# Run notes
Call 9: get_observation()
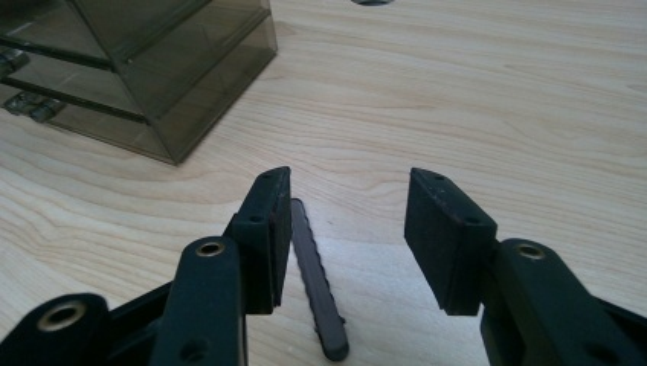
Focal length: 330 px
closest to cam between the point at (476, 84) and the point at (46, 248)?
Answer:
the point at (46, 248)
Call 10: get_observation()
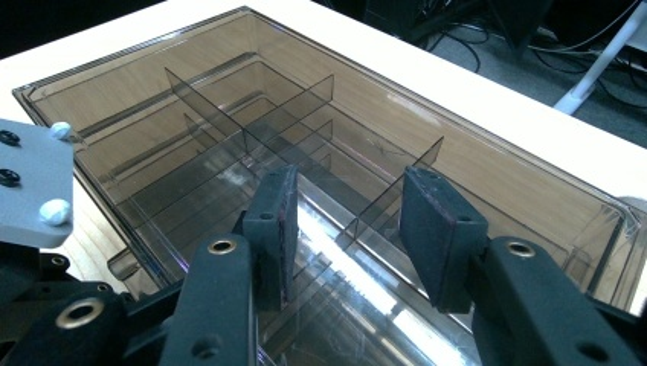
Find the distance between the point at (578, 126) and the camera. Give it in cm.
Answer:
29.3 cm
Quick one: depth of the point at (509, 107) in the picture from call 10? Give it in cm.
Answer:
30.9 cm
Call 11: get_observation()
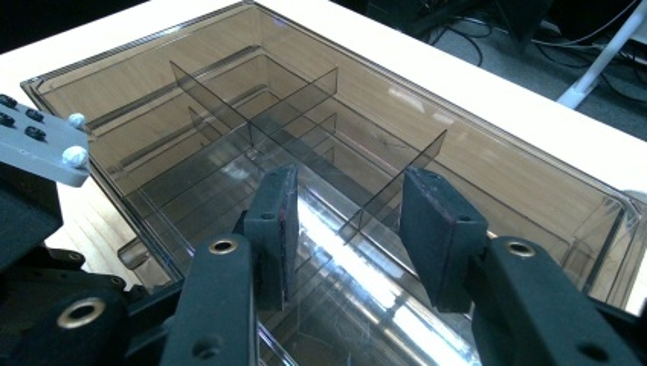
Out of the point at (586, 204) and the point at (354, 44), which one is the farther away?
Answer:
the point at (354, 44)
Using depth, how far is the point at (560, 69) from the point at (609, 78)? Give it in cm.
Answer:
19.9 cm
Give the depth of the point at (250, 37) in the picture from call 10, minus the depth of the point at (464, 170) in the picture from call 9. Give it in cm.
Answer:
3.5 cm
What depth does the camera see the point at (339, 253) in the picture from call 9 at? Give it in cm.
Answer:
16.2 cm
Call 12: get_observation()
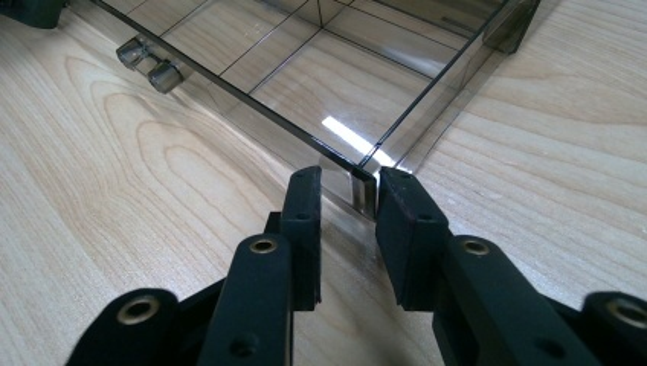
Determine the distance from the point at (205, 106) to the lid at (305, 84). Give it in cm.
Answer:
4.6 cm
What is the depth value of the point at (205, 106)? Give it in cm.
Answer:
14.8 cm
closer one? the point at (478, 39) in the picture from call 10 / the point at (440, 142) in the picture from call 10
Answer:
the point at (440, 142) in the picture from call 10
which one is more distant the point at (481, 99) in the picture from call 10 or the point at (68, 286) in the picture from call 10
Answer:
the point at (481, 99) in the picture from call 10
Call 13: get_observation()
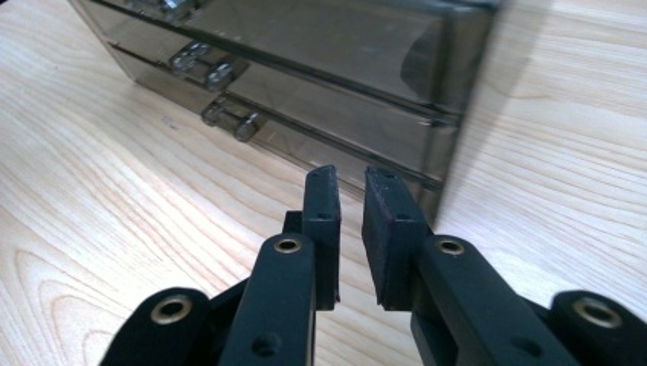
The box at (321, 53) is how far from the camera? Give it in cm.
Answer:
10.2 cm
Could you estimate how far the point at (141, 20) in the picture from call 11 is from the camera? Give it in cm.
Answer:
39.1 cm
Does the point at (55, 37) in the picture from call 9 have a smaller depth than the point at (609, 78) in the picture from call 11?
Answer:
yes
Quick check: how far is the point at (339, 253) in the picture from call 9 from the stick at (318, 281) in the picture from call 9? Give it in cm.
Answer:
1.9 cm
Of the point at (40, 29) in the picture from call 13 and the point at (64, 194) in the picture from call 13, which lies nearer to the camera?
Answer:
the point at (64, 194) in the picture from call 13
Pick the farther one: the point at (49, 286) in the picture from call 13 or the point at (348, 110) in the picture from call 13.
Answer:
the point at (49, 286) in the picture from call 13
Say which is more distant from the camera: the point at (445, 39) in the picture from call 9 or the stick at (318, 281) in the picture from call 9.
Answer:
the point at (445, 39) in the picture from call 9
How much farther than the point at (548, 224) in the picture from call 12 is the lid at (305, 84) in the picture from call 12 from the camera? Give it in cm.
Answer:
4.1 cm
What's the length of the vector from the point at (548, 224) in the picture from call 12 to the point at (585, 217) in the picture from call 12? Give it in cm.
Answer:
1.2 cm
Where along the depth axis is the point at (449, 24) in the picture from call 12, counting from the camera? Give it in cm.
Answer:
15.5 cm
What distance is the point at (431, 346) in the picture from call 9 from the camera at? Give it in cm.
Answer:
13.5 cm
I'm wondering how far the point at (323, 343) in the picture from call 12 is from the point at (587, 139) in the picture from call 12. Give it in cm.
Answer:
11.7 cm
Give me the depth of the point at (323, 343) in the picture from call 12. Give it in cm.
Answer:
9.6 cm
